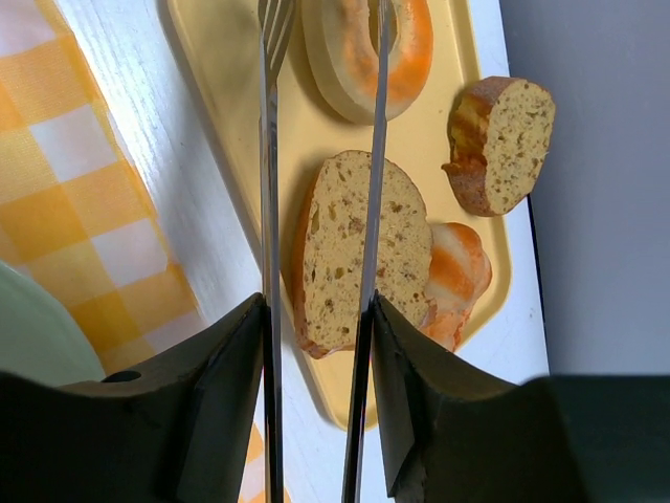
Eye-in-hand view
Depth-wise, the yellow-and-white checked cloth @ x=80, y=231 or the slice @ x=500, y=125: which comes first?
the yellow-and-white checked cloth
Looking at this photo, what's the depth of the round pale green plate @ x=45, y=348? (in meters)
around 0.170 meters
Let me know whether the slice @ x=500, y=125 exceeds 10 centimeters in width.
no
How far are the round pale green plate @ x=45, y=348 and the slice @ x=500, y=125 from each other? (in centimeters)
around 31.2 centimeters
